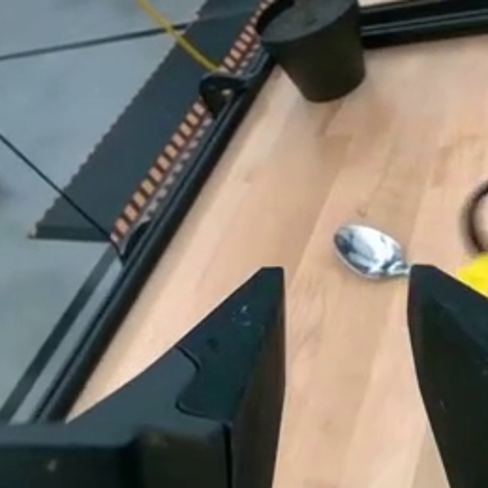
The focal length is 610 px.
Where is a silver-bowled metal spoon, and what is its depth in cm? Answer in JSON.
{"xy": [368, 248], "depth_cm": 49.1}
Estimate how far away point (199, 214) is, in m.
0.644
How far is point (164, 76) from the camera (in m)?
2.938
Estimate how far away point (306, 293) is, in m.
0.514
